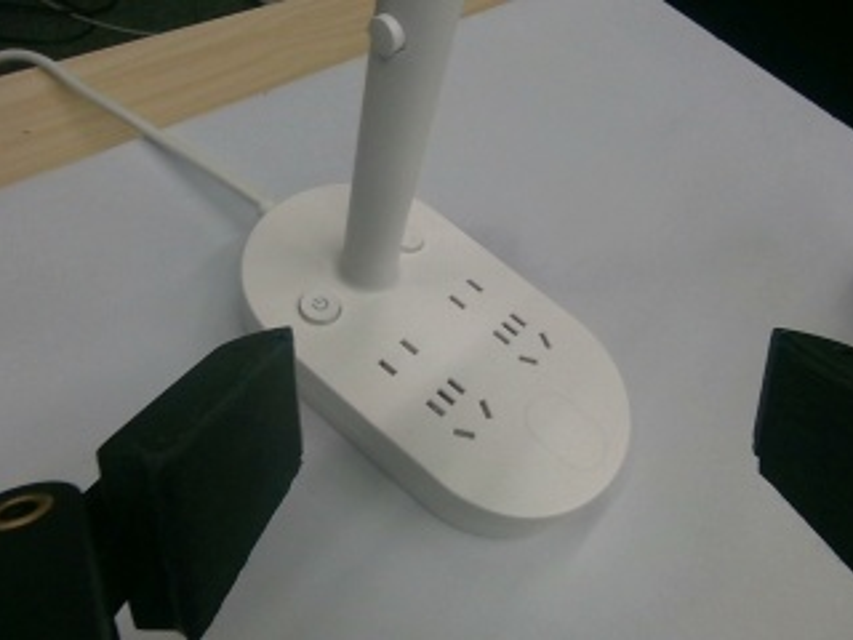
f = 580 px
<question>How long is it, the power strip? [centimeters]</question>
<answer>17 centimetres</answer>
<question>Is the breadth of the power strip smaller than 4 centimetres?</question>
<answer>no</answer>
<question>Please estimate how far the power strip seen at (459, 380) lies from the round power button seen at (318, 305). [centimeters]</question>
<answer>6 centimetres</answer>
